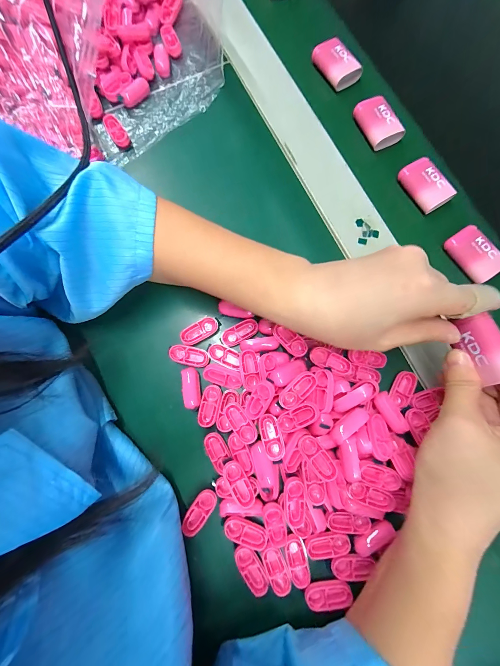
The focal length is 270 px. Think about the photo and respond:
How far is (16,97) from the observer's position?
258mm

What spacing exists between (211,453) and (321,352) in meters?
0.123

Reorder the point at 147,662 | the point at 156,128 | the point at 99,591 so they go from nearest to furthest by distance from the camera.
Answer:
the point at 147,662
the point at 99,591
the point at 156,128

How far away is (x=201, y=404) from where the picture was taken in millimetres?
228

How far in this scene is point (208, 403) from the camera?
22.9 cm

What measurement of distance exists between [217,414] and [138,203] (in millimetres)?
169

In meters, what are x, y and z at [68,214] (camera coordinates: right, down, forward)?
(-0.112, -0.073, 0.168)

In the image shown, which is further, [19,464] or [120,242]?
[120,242]

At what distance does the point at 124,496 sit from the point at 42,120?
1.130 feet

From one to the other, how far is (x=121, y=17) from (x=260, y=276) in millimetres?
335

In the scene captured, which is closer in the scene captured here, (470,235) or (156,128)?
(470,235)

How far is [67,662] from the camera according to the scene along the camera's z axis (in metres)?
0.135

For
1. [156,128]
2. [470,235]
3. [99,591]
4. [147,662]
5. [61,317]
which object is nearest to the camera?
[147,662]

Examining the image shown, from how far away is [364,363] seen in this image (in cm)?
23.1

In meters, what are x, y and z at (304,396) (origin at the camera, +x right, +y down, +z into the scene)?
(0.042, 0.049, 0.210)

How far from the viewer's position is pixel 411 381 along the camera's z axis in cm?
23.1

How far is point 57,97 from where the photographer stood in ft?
0.881

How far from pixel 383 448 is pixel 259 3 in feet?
1.663

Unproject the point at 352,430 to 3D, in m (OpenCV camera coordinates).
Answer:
(0.077, 0.073, 0.204)

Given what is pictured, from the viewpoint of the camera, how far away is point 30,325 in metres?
0.182

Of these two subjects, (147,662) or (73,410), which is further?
(73,410)

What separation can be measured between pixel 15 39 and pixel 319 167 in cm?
31.1

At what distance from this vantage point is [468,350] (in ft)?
0.593
